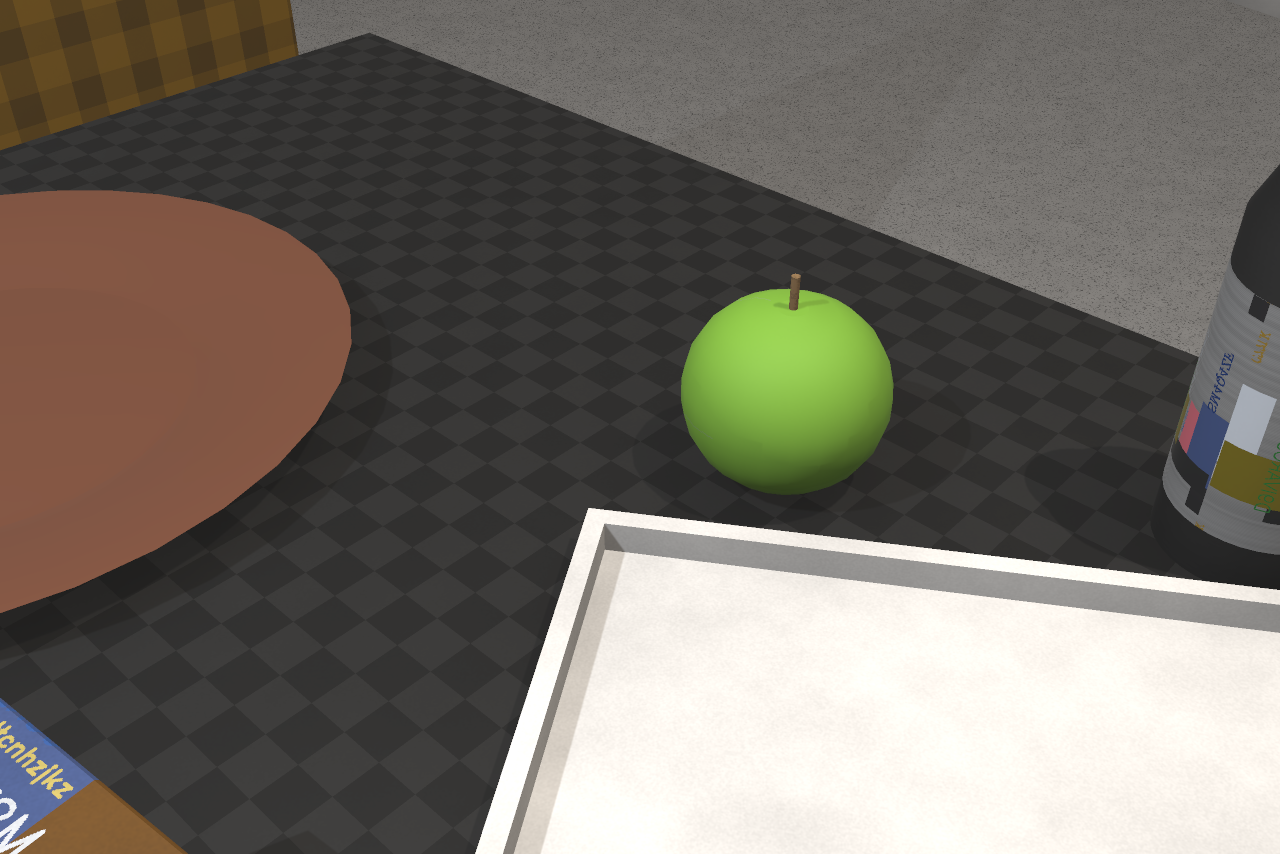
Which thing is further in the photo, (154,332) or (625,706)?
(154,332)

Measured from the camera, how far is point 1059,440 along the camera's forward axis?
0.401 m

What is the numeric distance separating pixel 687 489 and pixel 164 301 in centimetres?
20.5

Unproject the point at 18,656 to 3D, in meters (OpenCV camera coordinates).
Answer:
(-0.157, 0.058, 0.327)

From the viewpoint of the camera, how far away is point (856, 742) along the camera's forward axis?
30.2 centimetres

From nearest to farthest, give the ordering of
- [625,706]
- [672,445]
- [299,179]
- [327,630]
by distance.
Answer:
[625,706]
[327,630]
[672,445]
[299,179]

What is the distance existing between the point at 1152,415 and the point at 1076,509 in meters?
0.059

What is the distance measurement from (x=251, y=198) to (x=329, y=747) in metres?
0.295

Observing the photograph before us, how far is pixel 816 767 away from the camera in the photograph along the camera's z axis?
0.972ft

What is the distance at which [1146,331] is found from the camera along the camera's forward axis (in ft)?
7.123

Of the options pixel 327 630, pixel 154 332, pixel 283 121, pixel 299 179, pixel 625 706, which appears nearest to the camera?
pixel 625 706

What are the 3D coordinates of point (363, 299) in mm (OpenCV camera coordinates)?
(-100, -46, 467)

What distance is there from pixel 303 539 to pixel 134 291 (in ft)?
0.501

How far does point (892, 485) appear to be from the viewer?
38.3cm

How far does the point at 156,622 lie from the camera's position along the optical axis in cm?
33.7

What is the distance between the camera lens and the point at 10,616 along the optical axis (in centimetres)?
33.9

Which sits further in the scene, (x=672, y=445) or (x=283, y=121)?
(x=283, y=121)

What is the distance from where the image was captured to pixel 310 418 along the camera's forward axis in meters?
0.380

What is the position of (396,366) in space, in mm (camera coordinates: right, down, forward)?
(-81, -20, 433)

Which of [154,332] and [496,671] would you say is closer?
[496,671]

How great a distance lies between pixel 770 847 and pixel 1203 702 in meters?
0.115

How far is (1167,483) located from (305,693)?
0.235 m

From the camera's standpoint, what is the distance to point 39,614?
339 mm
